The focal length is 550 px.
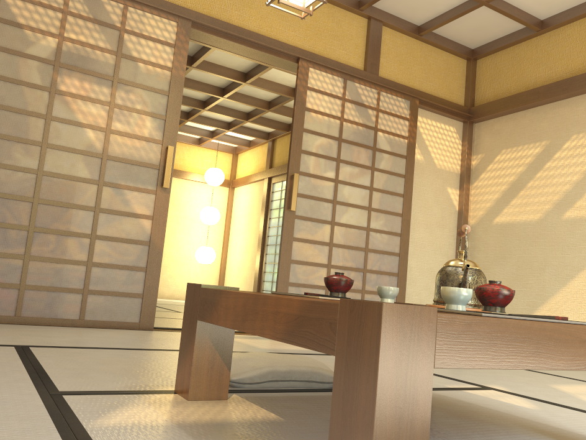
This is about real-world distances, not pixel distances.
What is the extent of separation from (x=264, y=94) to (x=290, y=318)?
6.79 meters

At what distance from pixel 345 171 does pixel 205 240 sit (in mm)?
6117

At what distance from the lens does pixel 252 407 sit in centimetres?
165

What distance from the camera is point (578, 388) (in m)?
2.79

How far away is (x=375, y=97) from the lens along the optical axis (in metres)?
4.93

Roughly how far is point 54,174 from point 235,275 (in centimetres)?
667

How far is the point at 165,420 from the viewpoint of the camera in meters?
1.40

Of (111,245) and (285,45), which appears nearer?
(111,245)

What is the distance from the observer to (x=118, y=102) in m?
3.78

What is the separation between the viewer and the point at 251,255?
31.5 feet

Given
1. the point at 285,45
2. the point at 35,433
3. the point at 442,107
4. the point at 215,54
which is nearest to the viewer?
the point at 35,433

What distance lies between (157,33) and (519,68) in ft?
11.0

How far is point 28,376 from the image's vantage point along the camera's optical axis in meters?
1.79

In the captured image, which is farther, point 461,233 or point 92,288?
point 92,288

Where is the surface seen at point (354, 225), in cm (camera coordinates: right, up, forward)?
(53, -5, 473)

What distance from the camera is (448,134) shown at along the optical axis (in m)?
5.51

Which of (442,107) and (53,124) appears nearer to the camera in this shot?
(53,124)

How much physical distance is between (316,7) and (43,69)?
6.13 feet

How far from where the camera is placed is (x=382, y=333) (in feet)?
3.10

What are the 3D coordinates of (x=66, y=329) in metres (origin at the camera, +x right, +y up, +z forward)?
(-1.37, -0.66, 3.34)

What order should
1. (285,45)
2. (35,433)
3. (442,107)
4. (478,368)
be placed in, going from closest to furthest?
(478,368)
(35,433)
(285,45)
(442,107)

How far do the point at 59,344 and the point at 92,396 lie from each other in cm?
116

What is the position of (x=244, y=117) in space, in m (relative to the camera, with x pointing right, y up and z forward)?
(-0.76, 1.59, 8.55)
